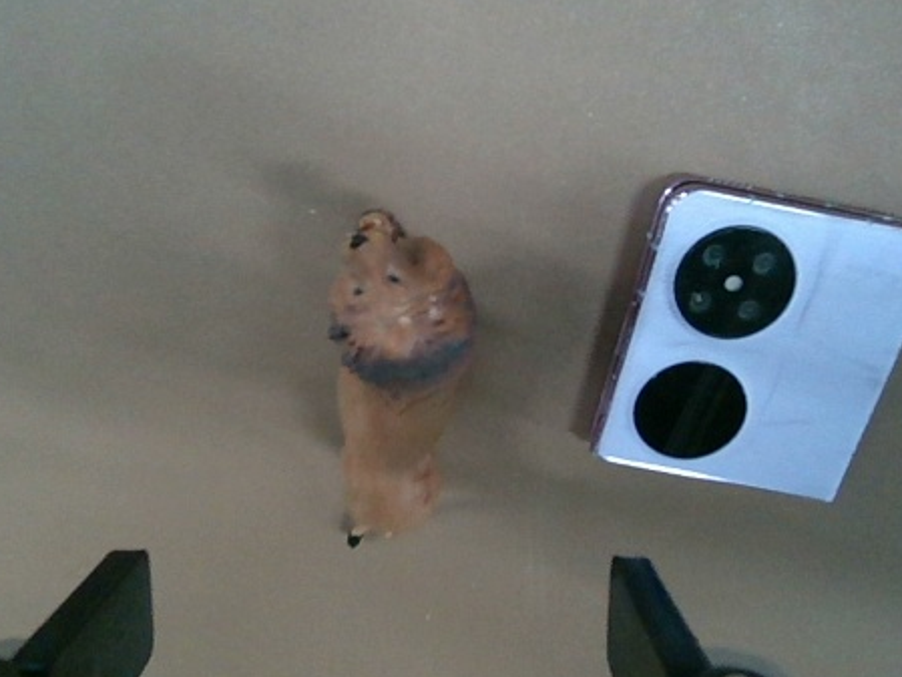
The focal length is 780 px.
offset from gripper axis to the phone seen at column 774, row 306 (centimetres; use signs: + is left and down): [-10.3, -5.9]
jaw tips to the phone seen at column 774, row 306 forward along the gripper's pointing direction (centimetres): 5.0
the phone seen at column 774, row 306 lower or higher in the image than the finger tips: higher
